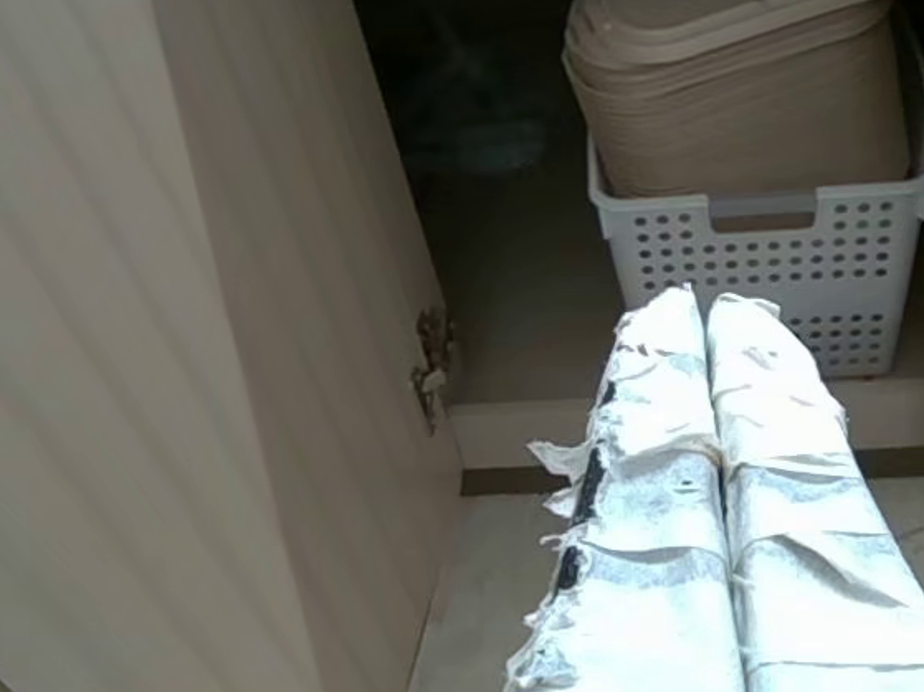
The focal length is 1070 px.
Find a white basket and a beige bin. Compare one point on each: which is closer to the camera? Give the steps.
White basket: at (820, 263), depth ≈ 82.2 cm
Beige bin: at (733, 56), depth ≈ 72.4 cm
Comparison: 72.4 < 82.2
Closer to the camera: beige bin
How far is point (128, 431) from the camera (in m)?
0.47
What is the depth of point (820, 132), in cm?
78.4
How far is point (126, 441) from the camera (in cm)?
47.1
